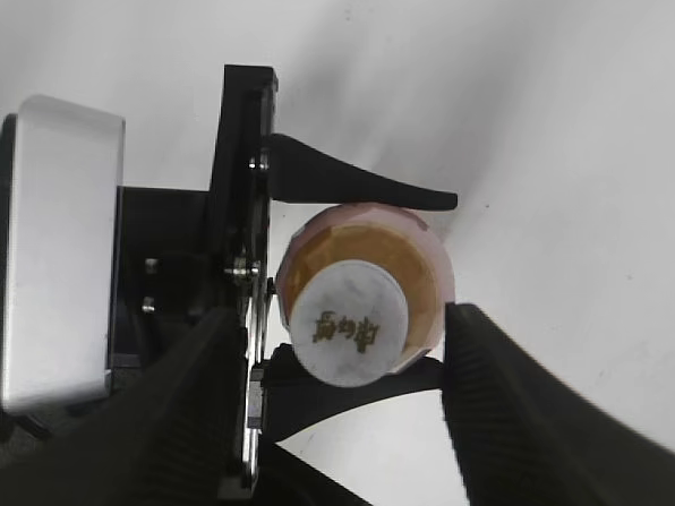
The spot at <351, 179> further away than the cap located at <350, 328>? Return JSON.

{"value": true}

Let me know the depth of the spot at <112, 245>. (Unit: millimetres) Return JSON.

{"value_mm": 124}

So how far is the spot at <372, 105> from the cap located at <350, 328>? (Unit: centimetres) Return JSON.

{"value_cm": 24}

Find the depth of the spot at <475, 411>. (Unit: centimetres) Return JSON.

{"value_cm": 10}

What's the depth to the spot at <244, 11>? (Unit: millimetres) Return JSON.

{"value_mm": 354}

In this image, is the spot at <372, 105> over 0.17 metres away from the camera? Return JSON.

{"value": true}

